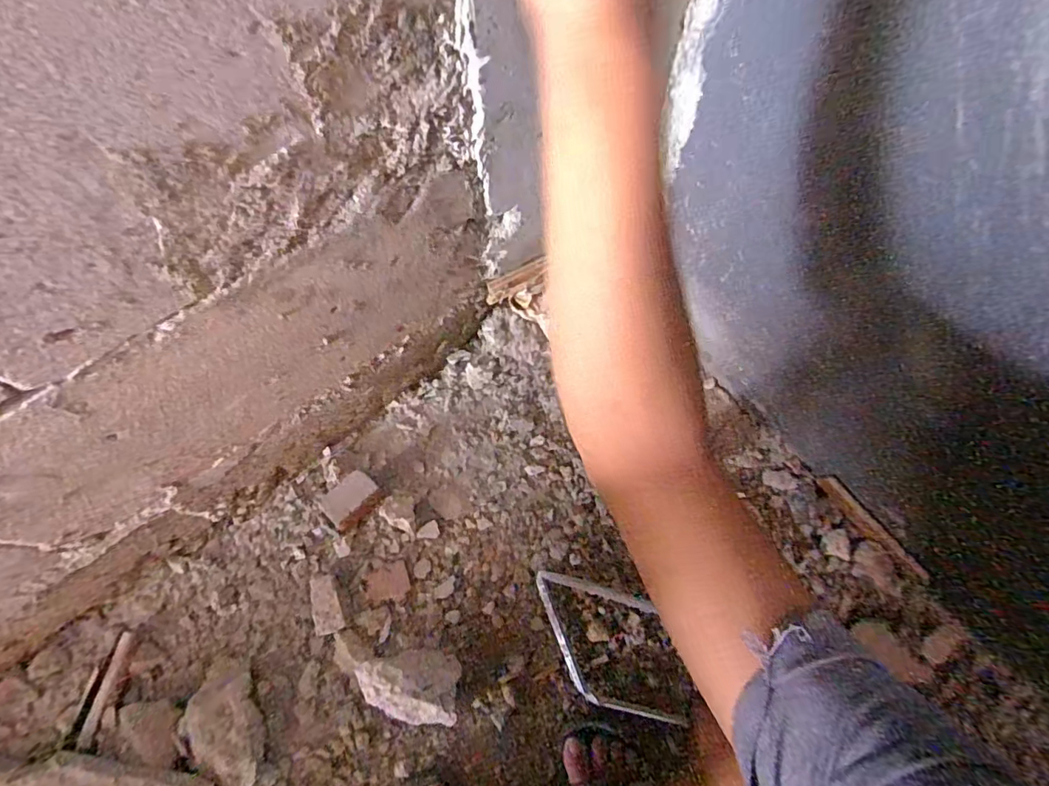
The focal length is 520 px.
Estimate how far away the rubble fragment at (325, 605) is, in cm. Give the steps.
Endpoints: (320, 574), (332, 634)
Physical size ≈ 7.4 cm
Apparent size = √((332 - 320)² + (634 - 574)²) = 61 px
Distance from the camera = focal length · physical size / apparent size = 520 · 7.4 / 61 = 63.1 cm
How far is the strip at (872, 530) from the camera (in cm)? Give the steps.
Endpoints: (821, 476), (927, 585)
Physical size ≈ 18.1 cm
Apparent size = √((927 - 821)² + (585 - 476)²) = 152 px
Distance from the camera = focal length · physical size / apparent size = 520 · 18.1 / 152 = 61.9 cm
